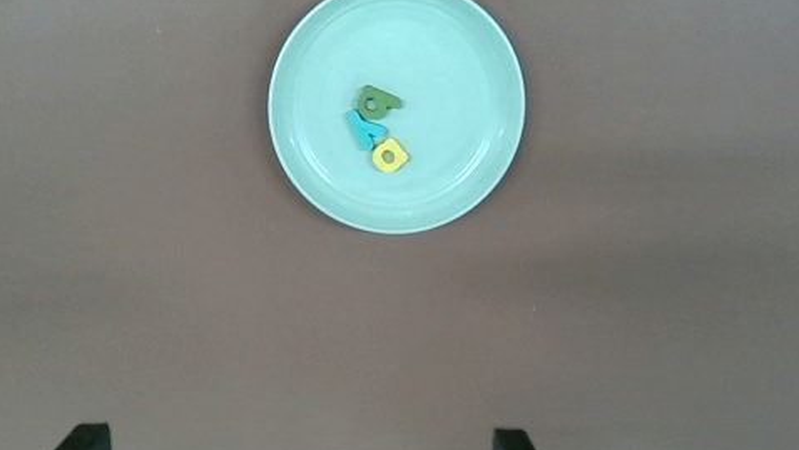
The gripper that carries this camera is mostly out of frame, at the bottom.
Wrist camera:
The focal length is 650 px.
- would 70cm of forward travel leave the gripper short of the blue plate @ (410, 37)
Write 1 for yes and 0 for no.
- 0
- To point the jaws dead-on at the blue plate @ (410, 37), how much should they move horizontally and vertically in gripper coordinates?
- right 6.1cm and up 15.1cm
